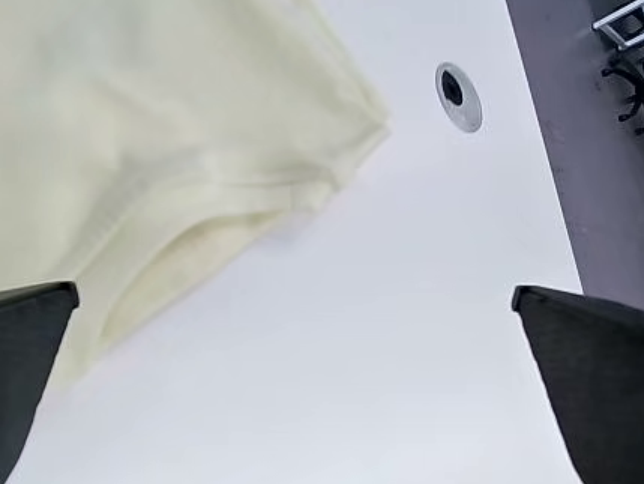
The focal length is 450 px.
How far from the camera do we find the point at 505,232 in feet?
1.19

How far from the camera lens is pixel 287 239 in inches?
8.52

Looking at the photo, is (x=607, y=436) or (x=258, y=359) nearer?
(x=607, y=436)

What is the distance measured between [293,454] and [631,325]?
0.503ft

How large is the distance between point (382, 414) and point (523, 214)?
24.0 centimetres

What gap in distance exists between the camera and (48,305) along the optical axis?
0.09 metres

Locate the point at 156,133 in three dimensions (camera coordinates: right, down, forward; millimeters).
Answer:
(-67, -44, 183)

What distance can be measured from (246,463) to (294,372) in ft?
0.14

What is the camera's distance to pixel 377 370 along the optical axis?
0.23 metres

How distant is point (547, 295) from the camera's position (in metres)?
0.09

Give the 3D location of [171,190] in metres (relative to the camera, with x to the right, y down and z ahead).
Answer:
(-0.060, -0.021, 0.181)

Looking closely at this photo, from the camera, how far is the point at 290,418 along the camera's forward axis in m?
0.19

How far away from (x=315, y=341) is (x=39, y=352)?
14.2 cm

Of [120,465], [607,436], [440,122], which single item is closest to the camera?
[607,436]

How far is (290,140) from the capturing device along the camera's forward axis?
0.770ft

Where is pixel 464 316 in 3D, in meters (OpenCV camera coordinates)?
(0.092, 0.048, 0.297)

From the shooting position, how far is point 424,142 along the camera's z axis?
322 millimetres

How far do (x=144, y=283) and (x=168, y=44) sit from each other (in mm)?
108

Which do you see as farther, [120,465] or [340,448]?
[340,448]

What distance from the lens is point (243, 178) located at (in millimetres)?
208

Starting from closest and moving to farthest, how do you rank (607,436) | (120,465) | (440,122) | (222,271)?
(607,436) → (120,465) → (222,271) → (440,122)

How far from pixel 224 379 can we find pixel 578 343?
0.13 metres

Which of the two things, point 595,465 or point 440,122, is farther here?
point 440,122
